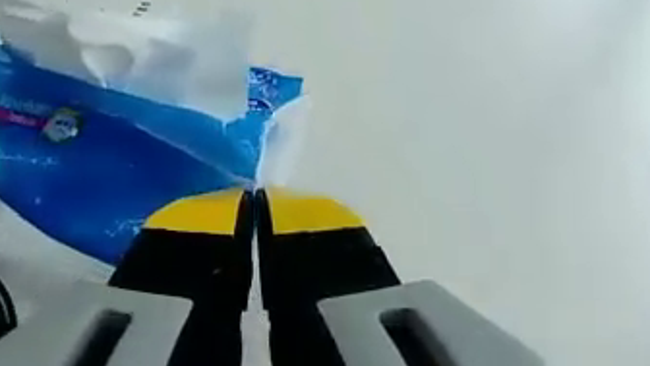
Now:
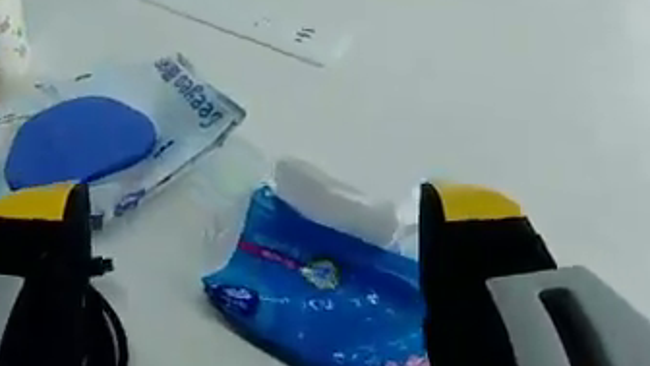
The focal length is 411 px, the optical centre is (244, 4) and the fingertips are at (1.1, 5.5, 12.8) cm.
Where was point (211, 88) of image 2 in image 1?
[67, 74]
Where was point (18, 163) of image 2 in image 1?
out of view
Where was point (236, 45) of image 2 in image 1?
[86, 29]
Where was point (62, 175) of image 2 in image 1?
out of view
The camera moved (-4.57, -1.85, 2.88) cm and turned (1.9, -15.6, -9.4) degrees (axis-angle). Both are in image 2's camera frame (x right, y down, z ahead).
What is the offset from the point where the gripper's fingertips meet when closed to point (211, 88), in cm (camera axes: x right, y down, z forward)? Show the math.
In image 1: (67, 74)
Lens distortion: too large to triangulate
Depth ~ 29.6 cm
Right of the camera = (x - centre x) * depth / focal length = (211 - 244) * 29.6 / 411 = -2.4 cm
Down from the camera = (y - centre y) * depth / focal length = (88 - 4) * 29.6 / 411 = 6.0 cm
Offset = (right, down, depth) - fingertips = (-2.4, 6.0, 29.6) - (1.1, 5.5, 12.8) = (-3.5, 0.5, 16.8) cm
Between the fingers? no
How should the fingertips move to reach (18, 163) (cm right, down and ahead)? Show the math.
In image 1: out of view, so can't triangulate
Depth ~ 23.2 cm
Right of the camera ~ -15.3 cm
Down from the camera ~ 10.7 cm
Offset = (right, down, depth) - fingertips = (-15.3, 10.7, 23.2) - (1.1, 5.5, 12.8) = (-16.4, 5.2, 10.4) cm
Between the fingers? no
